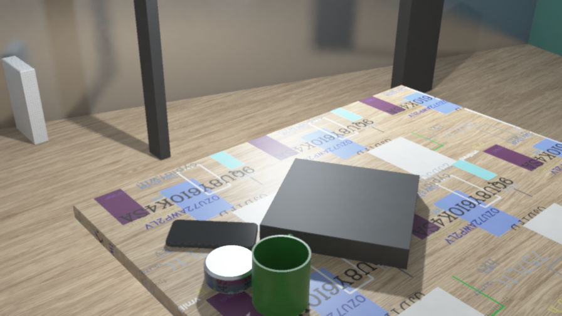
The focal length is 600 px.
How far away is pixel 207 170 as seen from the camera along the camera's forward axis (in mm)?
1263

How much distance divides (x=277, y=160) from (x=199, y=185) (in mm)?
190

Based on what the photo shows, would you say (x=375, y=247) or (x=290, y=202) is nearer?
(x=375, y=247)

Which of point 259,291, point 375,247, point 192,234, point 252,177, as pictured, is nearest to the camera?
point 259,291

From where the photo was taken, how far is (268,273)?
2.763ft

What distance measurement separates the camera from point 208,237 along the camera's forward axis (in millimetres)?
1041

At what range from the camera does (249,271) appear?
92.1cm

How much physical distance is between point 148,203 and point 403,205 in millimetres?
481

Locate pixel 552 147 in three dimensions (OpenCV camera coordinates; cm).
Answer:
(62.7, -2.4, 137.7)

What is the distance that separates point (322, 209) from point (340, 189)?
0.079 m

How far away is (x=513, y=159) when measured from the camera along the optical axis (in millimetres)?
1323

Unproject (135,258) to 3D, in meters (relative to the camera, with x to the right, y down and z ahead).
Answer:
(-0.244, 0.168, 1.001)

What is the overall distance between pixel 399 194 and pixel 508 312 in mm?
295

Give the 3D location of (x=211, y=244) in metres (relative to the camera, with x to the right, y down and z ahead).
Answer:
(-0.119, 0.148, 1.023)

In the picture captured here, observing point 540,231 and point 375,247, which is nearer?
point 375,247

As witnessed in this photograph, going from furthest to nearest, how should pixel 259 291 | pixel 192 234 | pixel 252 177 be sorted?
pixel 252 177 → pixel 192 234 → pixel 259 291

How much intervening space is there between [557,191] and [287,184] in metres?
0.549

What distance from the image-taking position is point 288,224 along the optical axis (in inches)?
40.13

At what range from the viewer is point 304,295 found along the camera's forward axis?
87.9cm

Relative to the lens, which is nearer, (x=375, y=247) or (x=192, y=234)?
(x=375, y=247)

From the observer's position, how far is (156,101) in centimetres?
291.0

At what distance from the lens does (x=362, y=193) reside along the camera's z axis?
1.112 meters

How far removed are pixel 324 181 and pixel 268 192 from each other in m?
0.118
